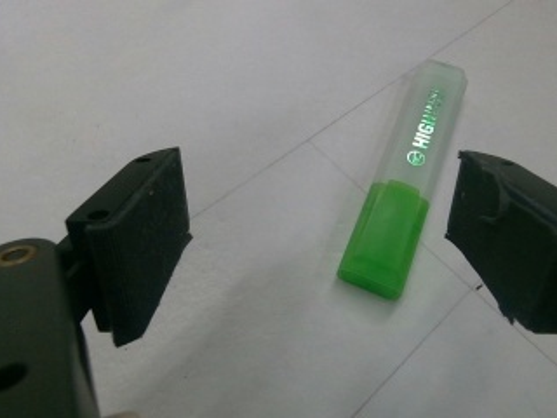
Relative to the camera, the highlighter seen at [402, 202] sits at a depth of 0.141m.
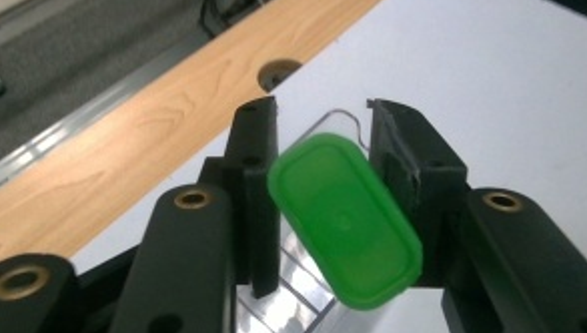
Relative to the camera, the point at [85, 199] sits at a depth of 0.321m.
